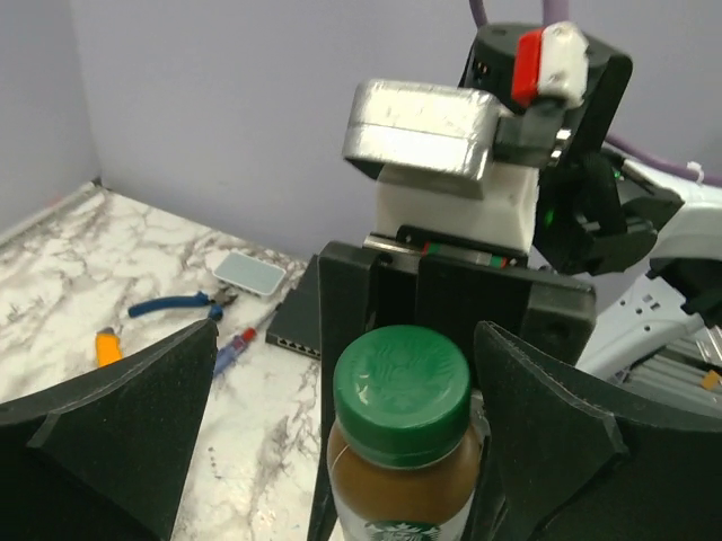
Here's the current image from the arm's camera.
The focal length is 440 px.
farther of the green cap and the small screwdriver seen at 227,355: the small screwdriver
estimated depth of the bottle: 12 centimetres
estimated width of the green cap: 4 centimetres
